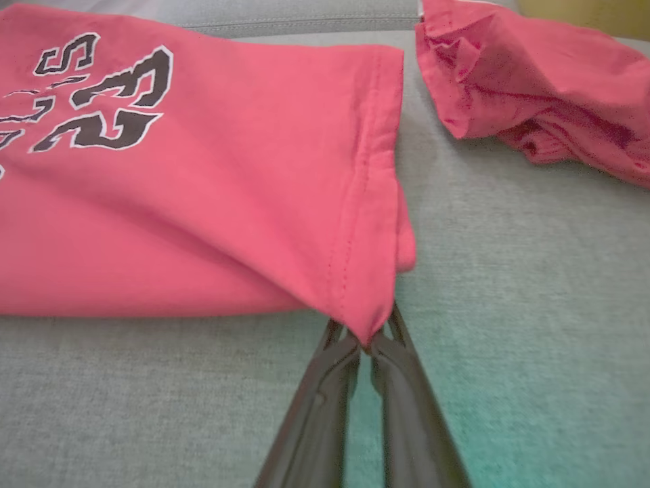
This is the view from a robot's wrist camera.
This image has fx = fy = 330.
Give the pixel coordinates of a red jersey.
<199, 202>
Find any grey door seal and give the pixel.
Not in view
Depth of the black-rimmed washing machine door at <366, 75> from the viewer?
No black-rimmed washing machine door visible
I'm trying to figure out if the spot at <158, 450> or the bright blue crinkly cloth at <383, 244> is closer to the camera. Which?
No bright blue crinkly cloth in view
